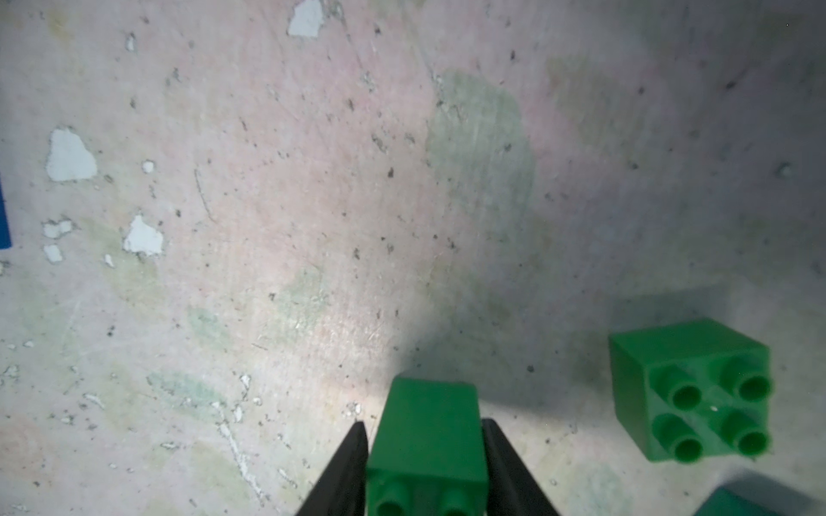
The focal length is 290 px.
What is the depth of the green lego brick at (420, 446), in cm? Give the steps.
Actual span: about 2.9 cm
Edge pixels: (373, 446), (483, 446)
Span in pixels = 483 - 373 = 110 px
Distance = focal length * actual span / span in pixels = 290 * 2.9 / 110 = 7.6 cm
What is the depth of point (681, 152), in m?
0.085
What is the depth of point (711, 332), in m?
0.087
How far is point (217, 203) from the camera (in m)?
0.104
